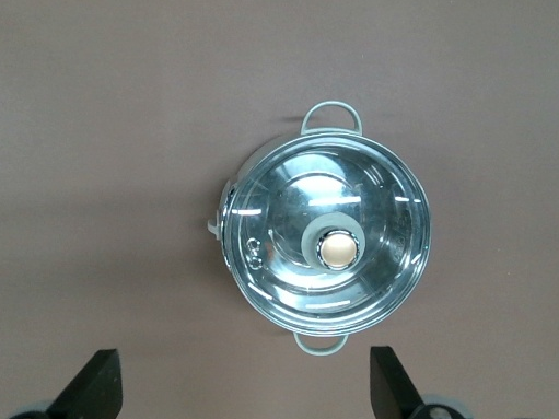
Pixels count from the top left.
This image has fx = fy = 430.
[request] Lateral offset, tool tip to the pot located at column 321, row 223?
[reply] Right: 0.065 meters
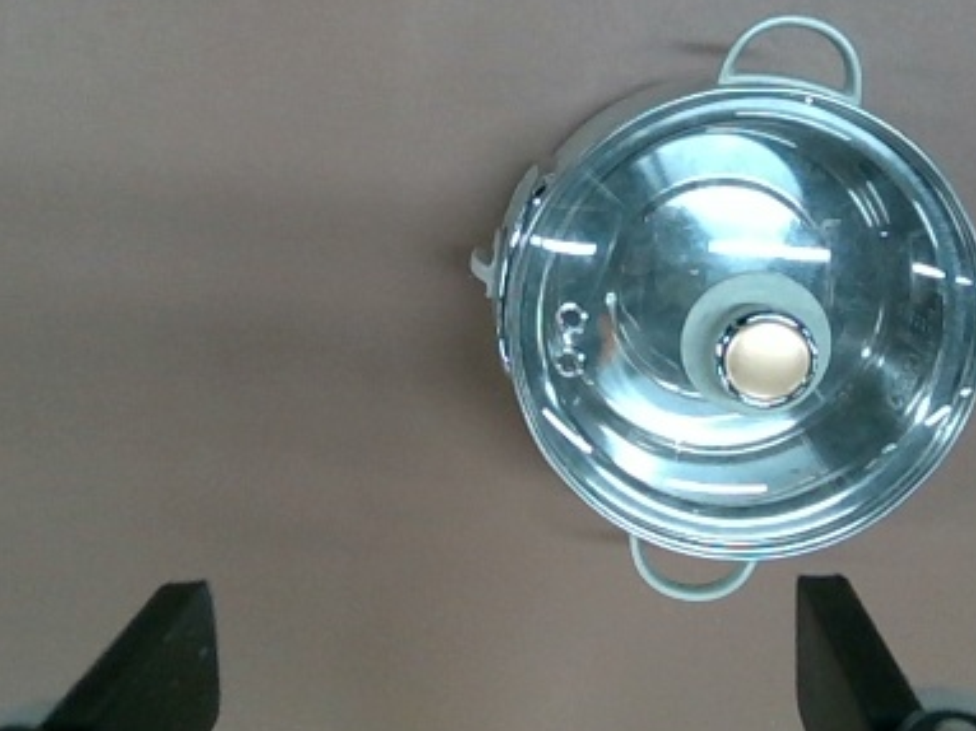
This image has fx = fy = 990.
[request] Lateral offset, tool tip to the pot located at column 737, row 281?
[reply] Right: 0.092 meters
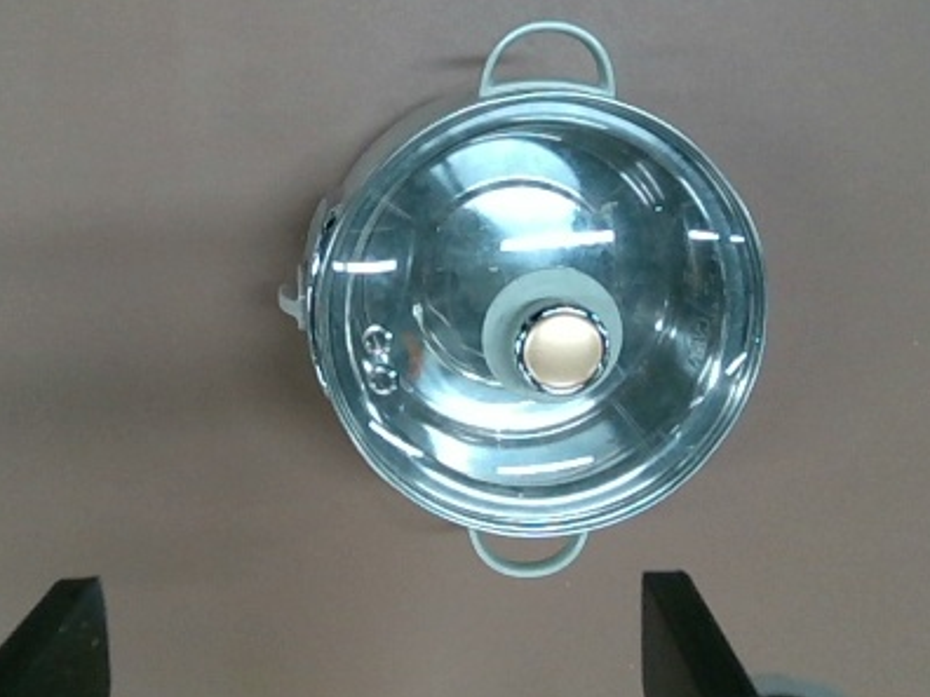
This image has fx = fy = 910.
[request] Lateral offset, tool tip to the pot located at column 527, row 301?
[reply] Right: 0.058 meters
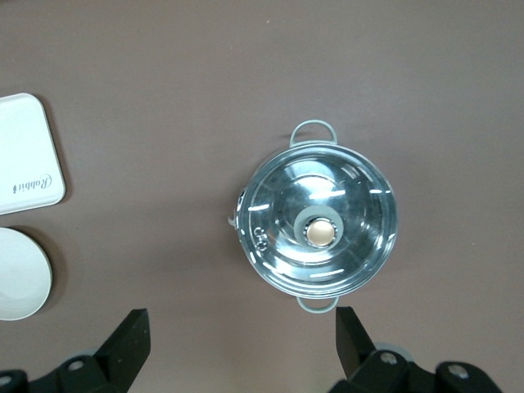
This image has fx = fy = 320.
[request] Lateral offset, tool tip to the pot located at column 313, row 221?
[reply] Right: 0.082 meters
